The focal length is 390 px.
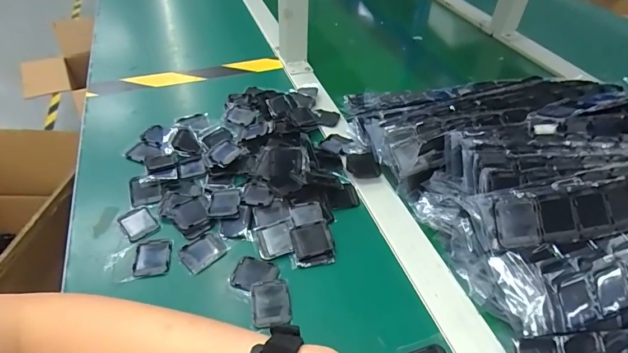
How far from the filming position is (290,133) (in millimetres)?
494

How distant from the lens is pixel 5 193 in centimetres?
76.5

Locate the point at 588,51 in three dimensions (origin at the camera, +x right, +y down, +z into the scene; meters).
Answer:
(0.536, -0.245, 0.757)

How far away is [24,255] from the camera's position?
1.639ft

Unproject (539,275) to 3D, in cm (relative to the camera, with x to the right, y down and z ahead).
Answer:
(17.4, 7.6, 29.8)

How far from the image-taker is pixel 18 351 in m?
0.24

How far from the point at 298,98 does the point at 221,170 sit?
178 millimetres

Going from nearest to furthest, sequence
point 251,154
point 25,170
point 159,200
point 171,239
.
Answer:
point 171,239
point 159,200
point 251,154
point 25,170

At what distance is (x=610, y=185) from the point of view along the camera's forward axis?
1.102 ft

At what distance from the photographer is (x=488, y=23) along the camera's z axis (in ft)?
2.59

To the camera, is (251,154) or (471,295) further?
(251,154)

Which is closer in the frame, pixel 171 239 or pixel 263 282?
pixel 263 282

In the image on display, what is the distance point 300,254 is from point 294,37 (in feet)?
1.30

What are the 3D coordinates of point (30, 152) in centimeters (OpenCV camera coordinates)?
(-52.4, -4.4, 71.6)

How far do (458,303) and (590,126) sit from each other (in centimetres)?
22.1

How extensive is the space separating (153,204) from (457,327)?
326 millimetres

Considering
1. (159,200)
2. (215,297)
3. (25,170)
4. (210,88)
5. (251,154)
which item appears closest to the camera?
(215,297)

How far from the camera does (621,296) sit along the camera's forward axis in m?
0.30

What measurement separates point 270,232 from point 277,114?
204 millimetres

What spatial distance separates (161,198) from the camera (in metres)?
0.43

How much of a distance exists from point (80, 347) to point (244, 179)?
233 mm

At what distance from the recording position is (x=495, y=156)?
0.35 meters
